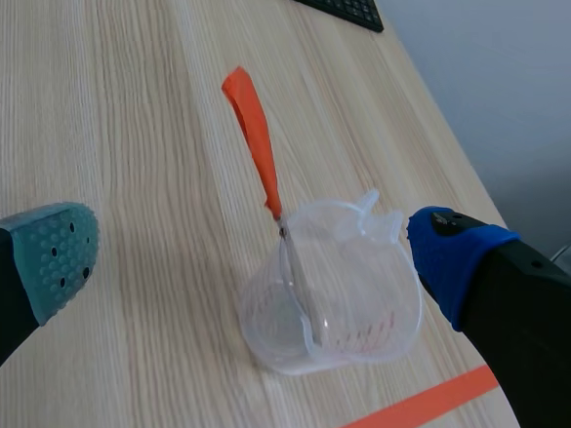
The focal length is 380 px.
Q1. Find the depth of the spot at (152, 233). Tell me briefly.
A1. The depth is 25.4 centimeters.

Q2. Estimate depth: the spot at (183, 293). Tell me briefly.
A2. I'd estimate 24.4 centimeters.

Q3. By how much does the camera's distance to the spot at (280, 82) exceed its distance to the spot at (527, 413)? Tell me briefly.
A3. It's 33.1 centimeters farther away.

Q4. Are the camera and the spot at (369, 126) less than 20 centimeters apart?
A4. No

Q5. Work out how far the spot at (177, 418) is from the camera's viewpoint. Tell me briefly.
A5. Depth: 20.8 centimeters.

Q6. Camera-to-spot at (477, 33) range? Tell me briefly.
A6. 66.7 centimeters or so.

